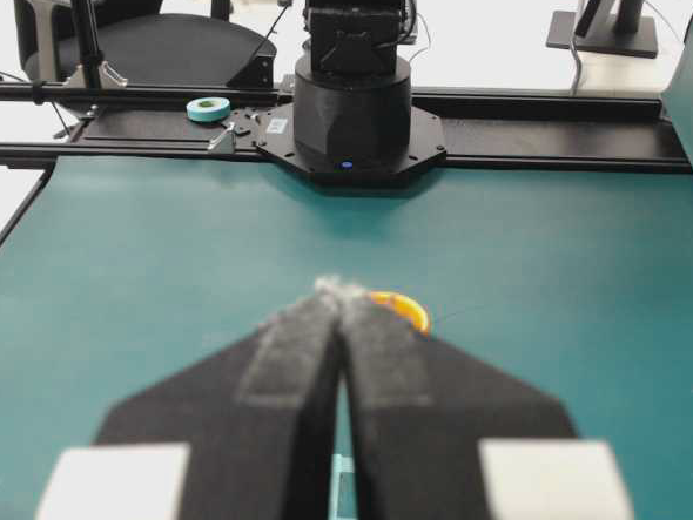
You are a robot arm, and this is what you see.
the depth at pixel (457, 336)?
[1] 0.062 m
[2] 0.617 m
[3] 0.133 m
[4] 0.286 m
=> 2
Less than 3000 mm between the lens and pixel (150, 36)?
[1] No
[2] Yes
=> 2
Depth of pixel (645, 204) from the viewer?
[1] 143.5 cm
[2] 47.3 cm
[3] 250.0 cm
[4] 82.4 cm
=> 4
